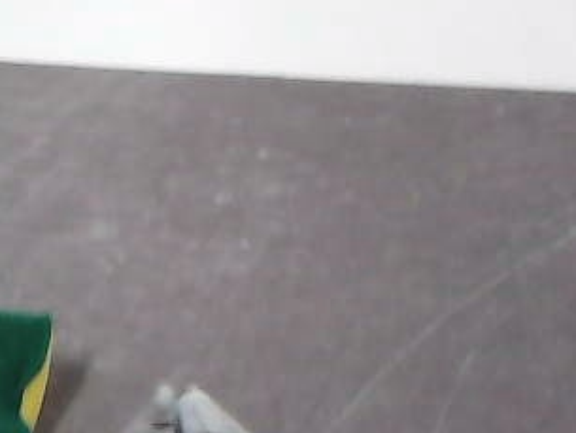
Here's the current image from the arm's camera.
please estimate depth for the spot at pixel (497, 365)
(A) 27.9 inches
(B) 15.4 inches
B
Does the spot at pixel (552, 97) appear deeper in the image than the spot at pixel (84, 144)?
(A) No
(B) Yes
B
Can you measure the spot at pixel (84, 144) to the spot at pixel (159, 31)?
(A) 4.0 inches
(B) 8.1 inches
B
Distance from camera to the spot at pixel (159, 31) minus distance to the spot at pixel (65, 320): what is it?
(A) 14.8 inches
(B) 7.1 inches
A
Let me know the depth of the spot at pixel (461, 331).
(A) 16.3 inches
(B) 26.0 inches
A
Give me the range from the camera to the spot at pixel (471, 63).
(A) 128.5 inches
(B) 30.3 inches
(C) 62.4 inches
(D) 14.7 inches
B
